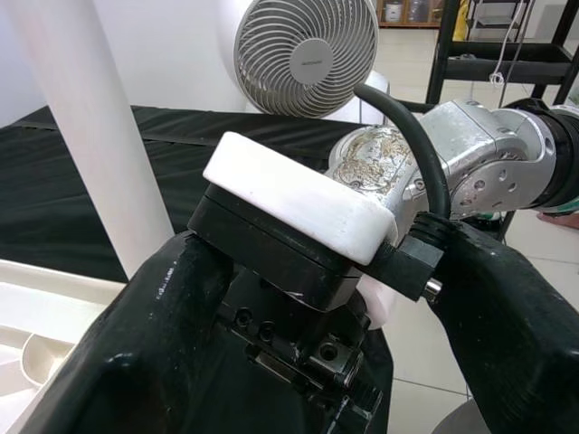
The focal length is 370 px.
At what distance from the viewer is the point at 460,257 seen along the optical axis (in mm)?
79

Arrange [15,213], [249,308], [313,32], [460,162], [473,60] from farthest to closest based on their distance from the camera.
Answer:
1. [473,60]
2. [313,32]
3. [15,213]
4. [460,162]
5. [249,308]

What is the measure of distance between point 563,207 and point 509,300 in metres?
0.207

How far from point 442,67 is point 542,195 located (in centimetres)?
81.0

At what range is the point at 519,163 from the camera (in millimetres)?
183

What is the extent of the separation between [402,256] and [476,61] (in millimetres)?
988

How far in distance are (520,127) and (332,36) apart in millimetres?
414

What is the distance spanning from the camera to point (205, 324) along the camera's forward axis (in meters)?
0.073

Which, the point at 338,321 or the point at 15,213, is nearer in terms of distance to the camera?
the point at 338,321

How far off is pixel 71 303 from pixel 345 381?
0.234m

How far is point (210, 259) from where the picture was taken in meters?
0.078

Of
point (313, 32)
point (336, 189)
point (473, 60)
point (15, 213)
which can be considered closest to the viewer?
point (336, 189)

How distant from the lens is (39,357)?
0.762 feet

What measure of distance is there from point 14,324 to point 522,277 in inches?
11.95

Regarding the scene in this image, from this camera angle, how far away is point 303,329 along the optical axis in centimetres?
10.6

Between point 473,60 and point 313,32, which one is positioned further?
point 473,60

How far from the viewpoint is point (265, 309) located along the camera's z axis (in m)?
0.109

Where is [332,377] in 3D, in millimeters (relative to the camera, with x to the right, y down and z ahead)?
(11, 46, 106)

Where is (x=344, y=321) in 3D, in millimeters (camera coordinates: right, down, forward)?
(16, 32, 113)

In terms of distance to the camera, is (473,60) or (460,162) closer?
(460,162)

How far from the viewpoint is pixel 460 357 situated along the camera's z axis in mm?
79

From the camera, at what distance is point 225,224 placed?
0.252 feet

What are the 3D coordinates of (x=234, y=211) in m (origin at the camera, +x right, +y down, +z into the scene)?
(-0.012, -0.001, 0.076)
